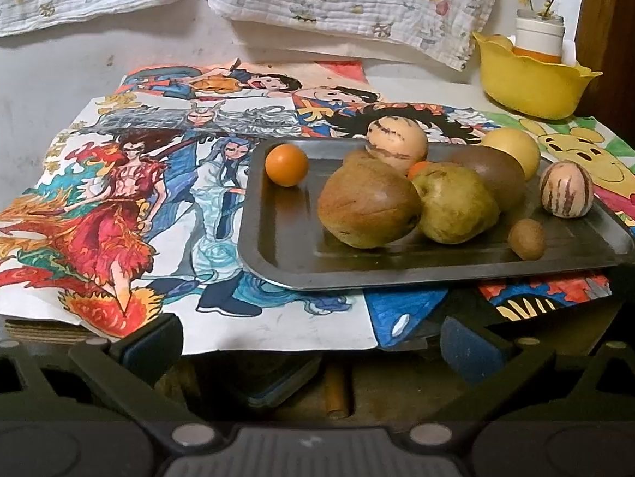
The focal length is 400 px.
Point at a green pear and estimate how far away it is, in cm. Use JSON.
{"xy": [456, 204], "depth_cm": 23.3}
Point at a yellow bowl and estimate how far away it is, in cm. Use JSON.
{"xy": [532, 86], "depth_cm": 50.2}
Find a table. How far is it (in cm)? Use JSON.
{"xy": [107, 223], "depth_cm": 26.1}
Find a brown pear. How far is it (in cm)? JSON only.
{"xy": [366, 209], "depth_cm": 22.2}
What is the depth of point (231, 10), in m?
0.489
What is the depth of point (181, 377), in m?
0.169
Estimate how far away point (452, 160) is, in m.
0.298
